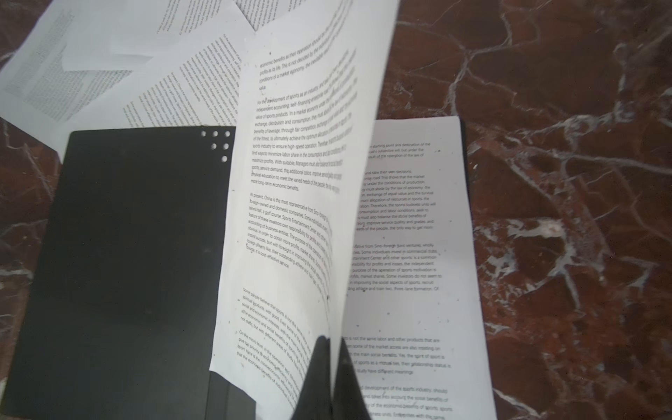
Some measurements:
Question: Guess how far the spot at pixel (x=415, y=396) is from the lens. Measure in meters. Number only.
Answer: 0.212

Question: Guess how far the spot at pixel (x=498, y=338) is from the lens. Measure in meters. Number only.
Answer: 0.214

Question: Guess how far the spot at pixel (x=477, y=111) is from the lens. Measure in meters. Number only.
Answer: 0.257

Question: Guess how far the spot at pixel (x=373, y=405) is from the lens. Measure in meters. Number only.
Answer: 0.213

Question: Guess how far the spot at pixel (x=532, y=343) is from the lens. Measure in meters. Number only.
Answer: 0.211

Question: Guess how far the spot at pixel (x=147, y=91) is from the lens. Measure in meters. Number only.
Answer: 0.310

